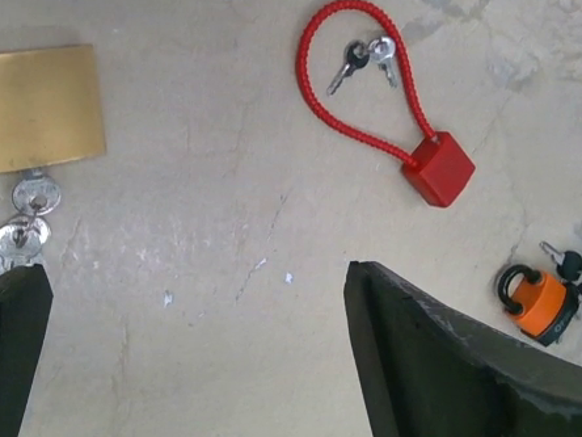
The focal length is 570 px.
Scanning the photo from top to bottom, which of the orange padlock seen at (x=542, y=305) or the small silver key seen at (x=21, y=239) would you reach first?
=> the small silver key
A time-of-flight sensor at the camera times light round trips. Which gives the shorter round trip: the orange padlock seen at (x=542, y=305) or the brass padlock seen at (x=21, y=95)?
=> the brass padlock
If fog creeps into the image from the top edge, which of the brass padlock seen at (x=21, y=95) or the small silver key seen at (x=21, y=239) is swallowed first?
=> the brass padlock
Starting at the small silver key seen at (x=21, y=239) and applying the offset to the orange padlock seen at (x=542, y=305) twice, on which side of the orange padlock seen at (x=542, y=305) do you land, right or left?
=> right
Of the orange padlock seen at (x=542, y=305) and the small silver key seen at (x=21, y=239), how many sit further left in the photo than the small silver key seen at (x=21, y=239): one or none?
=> none
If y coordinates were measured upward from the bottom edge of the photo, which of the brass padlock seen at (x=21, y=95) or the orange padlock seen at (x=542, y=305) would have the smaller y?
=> the orange padlock
